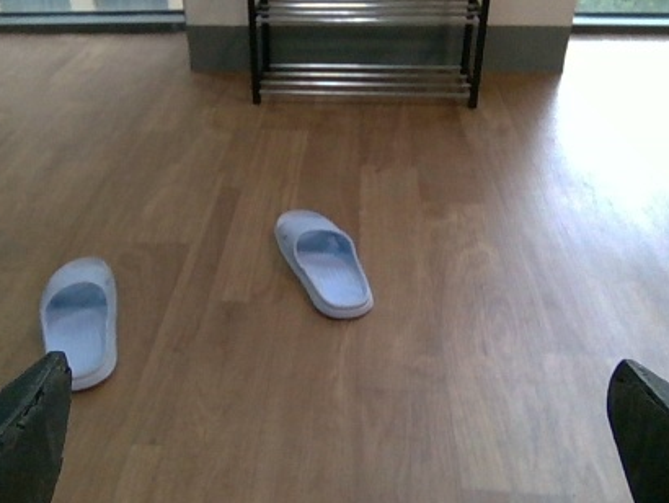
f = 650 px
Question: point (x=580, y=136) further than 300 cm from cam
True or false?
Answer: false

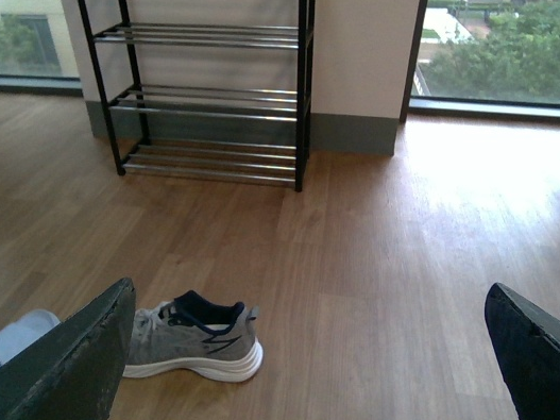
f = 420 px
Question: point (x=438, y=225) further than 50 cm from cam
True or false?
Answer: true

